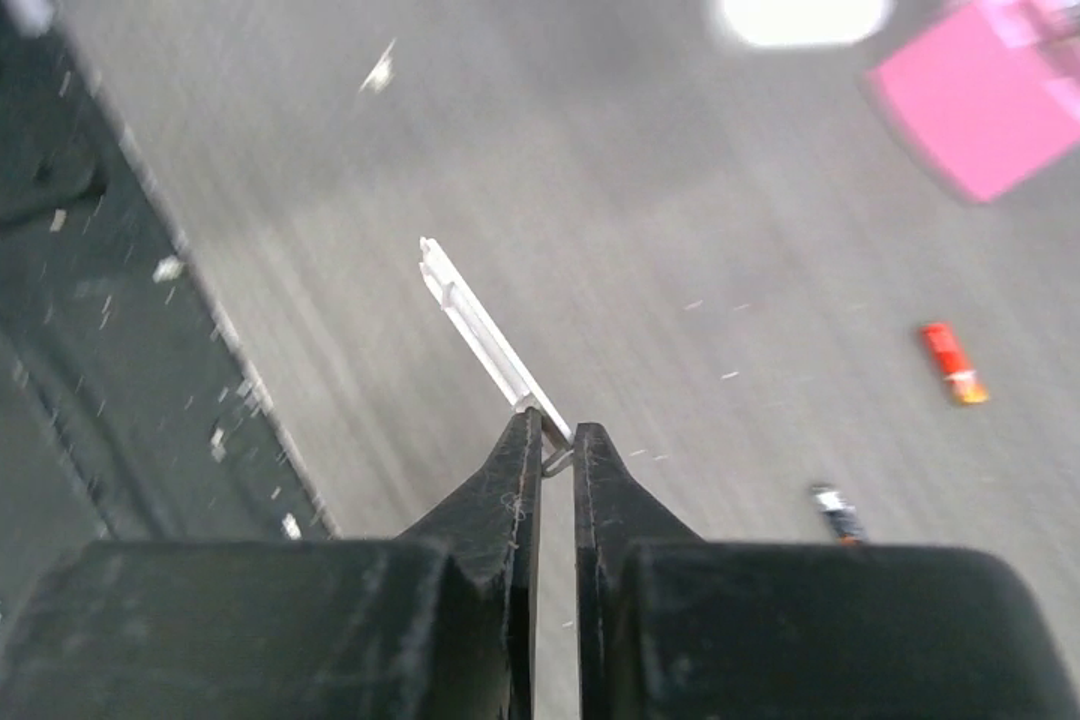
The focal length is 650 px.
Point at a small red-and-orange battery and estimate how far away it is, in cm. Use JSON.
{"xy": [941, 341], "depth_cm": 31.0}
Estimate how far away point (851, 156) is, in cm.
31.7
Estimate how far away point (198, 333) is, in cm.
23.1
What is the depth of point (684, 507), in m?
0.267
